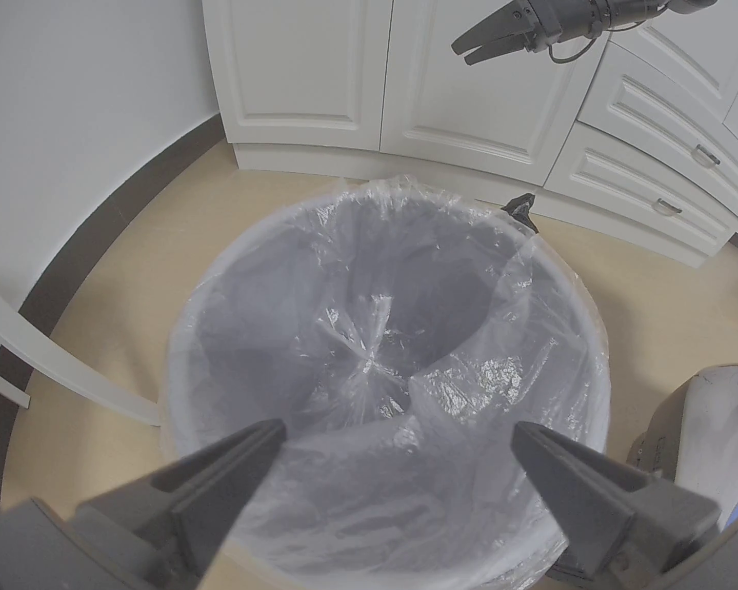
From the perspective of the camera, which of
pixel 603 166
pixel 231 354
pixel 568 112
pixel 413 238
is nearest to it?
pixel 231 354

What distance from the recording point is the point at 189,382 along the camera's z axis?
0.336 ft

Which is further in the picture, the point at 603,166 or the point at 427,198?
the point at 603,166

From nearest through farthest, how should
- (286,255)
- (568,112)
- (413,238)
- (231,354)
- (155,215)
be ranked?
(231,354) → (286,255) → (413,238) → (568,112) → (155,215)

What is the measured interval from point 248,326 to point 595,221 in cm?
83.5

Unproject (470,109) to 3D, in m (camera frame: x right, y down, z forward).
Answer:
(0.198, -0.378, 0.444)

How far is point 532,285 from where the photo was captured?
16.3 centimetres

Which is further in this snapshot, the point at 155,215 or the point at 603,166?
the point at 155,215

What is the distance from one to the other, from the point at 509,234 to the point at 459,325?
3.70 inches

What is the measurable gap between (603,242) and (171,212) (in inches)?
45.24

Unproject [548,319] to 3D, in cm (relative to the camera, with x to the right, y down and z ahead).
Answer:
(11.6, 1.6, 14.9)

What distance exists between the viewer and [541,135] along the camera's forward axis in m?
0.439

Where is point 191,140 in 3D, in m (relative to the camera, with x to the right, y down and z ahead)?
(-0.577, -0.485, 0.688)

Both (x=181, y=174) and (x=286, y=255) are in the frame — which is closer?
(x=286, y=255)

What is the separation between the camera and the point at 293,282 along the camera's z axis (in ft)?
0.598

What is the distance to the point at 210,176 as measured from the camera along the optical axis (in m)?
0.666

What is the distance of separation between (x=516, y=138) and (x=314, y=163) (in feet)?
1.586

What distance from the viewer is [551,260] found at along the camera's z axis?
0.502ft

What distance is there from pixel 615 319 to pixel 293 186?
2.646ft

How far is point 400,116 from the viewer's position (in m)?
0.487

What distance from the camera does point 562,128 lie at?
412mm

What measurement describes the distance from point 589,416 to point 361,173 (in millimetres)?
662

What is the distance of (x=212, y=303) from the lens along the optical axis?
0.430 feet
